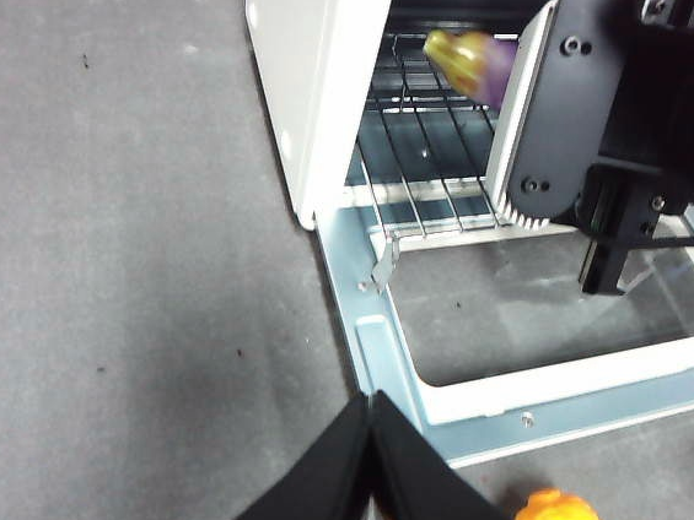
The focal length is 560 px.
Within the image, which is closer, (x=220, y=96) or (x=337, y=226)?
(x=337, y=226)

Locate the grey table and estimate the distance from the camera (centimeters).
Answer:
[155, 285], 34.7 centimeters

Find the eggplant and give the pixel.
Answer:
(473,60)

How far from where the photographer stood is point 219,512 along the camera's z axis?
11.20 inches

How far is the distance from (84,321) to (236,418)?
105 mm

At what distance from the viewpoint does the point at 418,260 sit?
1.285ft

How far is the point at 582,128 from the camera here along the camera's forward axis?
0.186 metres

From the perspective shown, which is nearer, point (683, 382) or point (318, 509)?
point (318, 509)

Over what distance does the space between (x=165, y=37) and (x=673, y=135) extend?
409 millimetres

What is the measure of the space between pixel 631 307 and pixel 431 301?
155 millimetres

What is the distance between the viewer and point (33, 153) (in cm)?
38.5

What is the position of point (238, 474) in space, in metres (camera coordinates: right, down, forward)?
(-0.057, 0.113, 0.296)

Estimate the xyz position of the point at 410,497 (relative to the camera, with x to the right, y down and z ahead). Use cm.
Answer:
(0.9, 3.3, 7.6)

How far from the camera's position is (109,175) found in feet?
1.264

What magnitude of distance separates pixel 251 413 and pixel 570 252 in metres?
0.266

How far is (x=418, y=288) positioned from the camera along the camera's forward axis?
37.9cm

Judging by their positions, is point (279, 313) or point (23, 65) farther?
point (23, 65)

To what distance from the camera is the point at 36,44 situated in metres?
0.439

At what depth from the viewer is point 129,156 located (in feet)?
1.304
